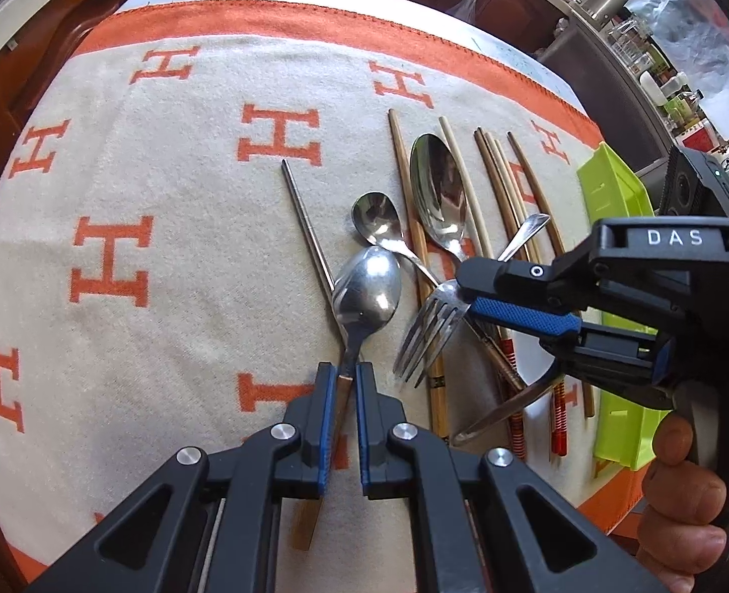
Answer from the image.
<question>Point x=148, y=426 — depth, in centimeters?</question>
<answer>10.1 cm</answer>
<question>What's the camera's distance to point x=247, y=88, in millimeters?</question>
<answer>150 mm</answer>
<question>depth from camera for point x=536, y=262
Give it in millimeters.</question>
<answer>185 mm</answer>
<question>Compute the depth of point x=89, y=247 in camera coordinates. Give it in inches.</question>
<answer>4.1 in</answer>
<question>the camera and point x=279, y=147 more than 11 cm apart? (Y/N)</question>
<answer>Y</answer>
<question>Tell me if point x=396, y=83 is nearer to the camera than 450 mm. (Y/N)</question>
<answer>Y</answer>
